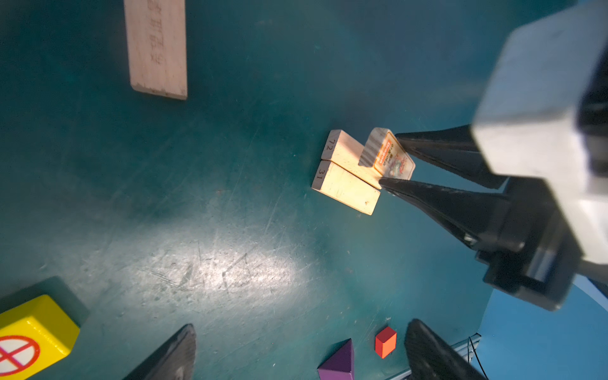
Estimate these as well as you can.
Input: Which is closer: the spot at (55, 175), the spot at (440, 329)?
Output: the spot at (55, 175)
Input: Give the depth of the spot at (266, 221) relative to the camera.
Output: 17.6 centimetres
Input: Is it the spot at (463, 83) or the spot at (345, 208) that's farther from the camera?
Output: the spot at (463, 83)
